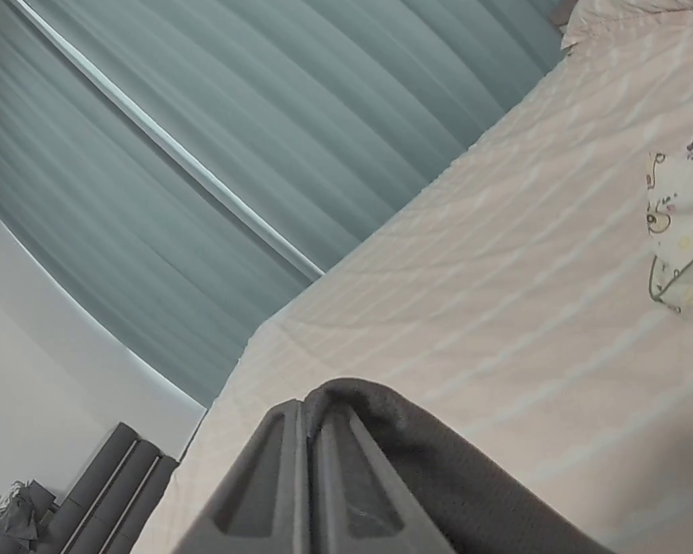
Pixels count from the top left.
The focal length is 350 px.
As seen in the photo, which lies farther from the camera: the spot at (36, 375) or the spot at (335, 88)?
the spot at (36, 375)
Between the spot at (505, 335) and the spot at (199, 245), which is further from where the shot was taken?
the spot at (199, 245)
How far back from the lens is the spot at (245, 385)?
1.05m
